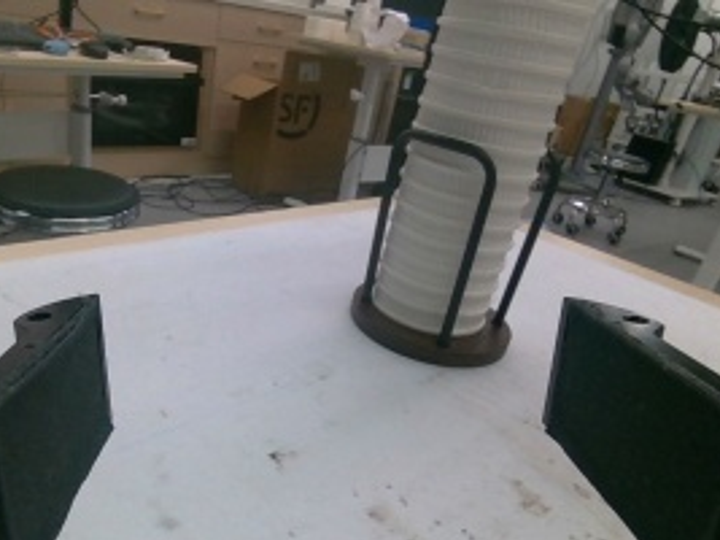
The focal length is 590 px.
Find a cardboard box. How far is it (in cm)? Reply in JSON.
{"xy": [297, 112], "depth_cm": 257.3}
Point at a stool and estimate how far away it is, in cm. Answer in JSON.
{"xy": [49, 198], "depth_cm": 115.3}
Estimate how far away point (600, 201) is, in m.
3.38
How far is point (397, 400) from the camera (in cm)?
31.9
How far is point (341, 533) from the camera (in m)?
0.23
